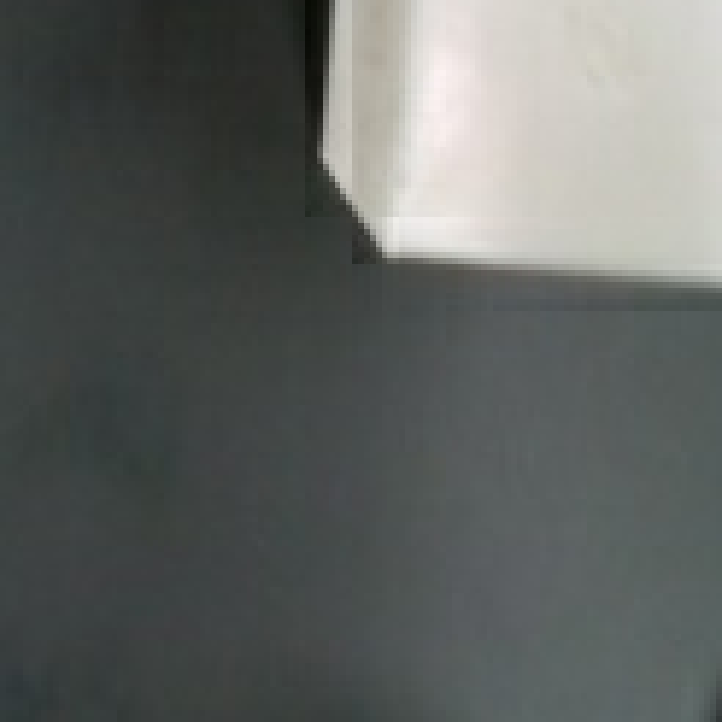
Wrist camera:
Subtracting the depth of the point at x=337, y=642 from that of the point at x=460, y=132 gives -6 cm.
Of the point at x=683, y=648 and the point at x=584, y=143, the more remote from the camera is the point at x=683, y=648.
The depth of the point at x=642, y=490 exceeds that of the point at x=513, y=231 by 6 cm.
